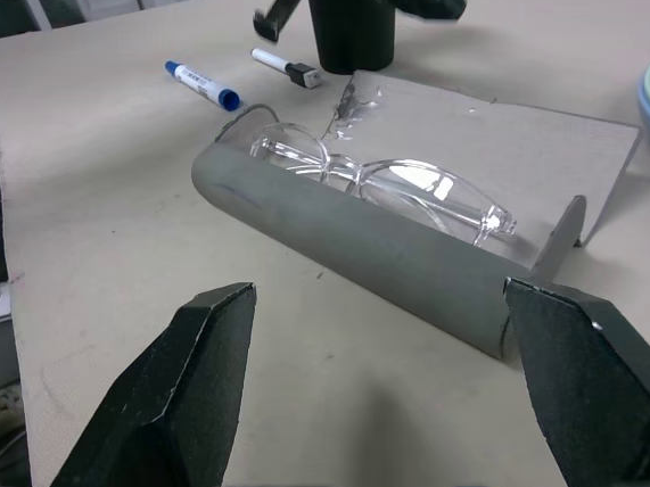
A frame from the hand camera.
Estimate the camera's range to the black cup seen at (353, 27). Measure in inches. around 12.6 inches
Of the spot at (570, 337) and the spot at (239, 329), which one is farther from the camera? the spot at (239, 329)
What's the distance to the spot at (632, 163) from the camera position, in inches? around 8.0 inches
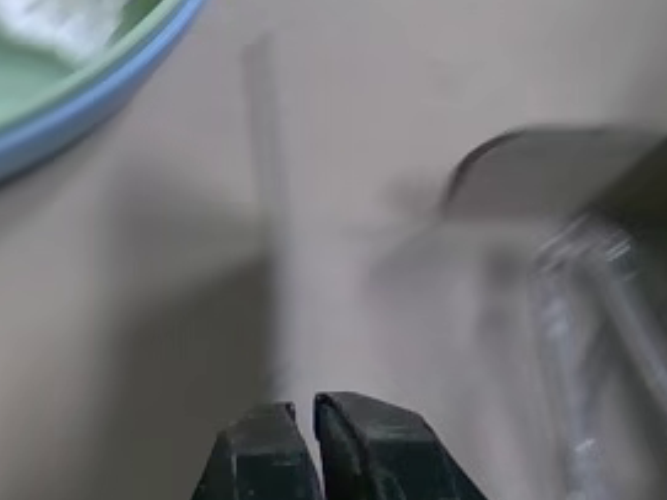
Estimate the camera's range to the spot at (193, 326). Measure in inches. around 7.3 inches
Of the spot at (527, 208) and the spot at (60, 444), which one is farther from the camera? the spot at (527, 208)
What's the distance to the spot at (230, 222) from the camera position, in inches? around 7.9 inches
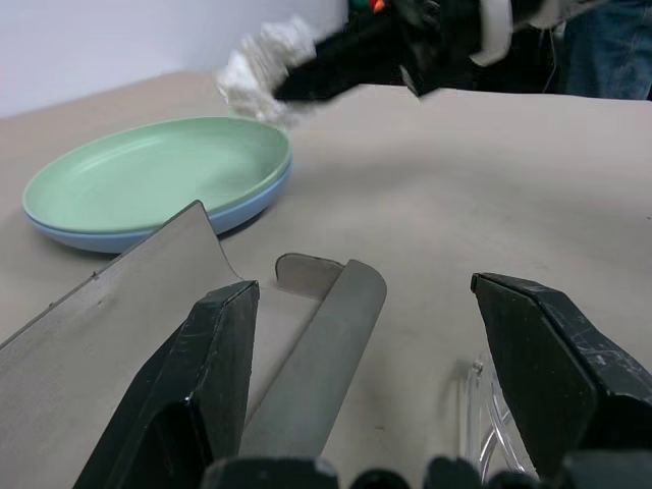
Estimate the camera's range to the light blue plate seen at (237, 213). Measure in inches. around 10.0 inches
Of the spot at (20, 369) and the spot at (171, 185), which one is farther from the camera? the spot at (171, 185)
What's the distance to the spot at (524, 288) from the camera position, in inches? around 3.1 inches
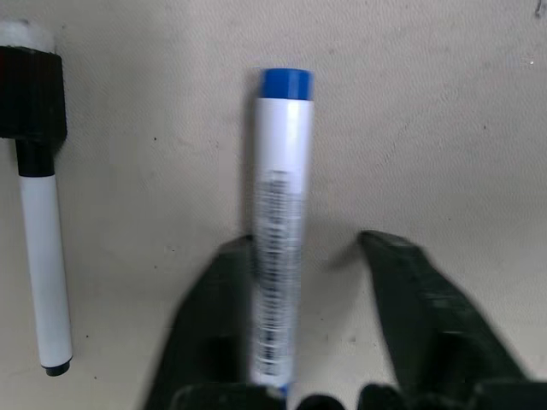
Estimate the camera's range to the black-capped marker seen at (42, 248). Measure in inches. around 4.3 inches
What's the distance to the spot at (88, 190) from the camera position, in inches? around 4.2 inches
